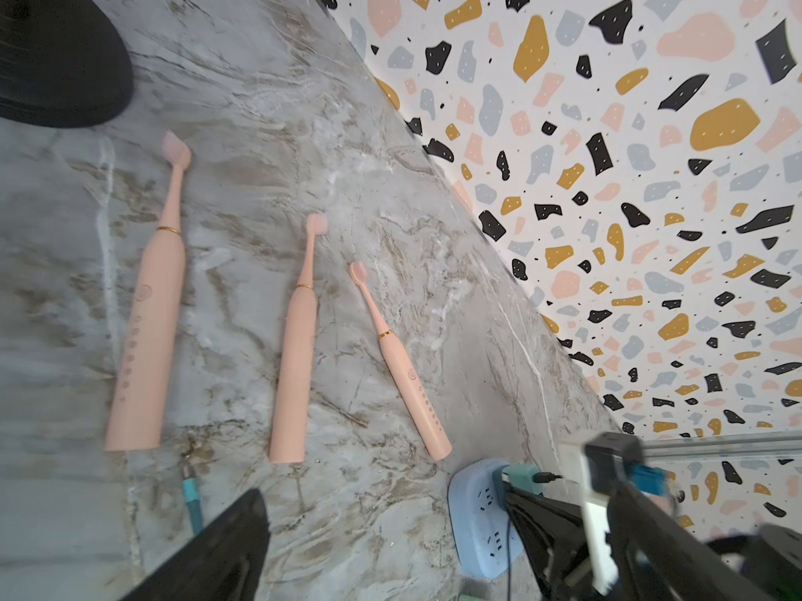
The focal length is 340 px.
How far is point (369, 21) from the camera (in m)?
0.469
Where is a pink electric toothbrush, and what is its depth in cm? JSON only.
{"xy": [289, 428], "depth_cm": 25.0}
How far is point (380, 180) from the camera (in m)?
0.431
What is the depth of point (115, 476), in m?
0.195
